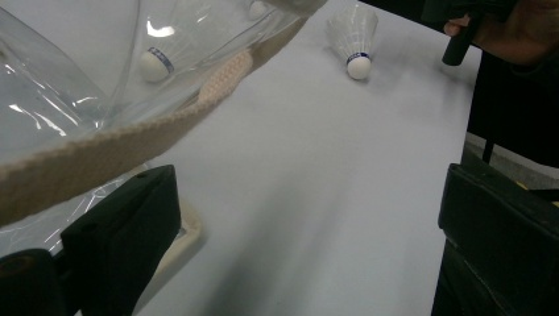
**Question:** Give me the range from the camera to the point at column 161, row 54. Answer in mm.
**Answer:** 259 mm

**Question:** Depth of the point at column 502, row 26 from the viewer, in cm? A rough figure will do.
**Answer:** 31 cm

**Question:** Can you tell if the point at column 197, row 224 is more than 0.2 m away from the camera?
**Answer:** no

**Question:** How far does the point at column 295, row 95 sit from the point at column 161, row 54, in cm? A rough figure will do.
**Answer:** 13 cm

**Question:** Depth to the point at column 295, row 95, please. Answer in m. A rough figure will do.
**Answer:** 0.28 m

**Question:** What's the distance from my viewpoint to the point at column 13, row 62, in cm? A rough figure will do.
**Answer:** 23 cm

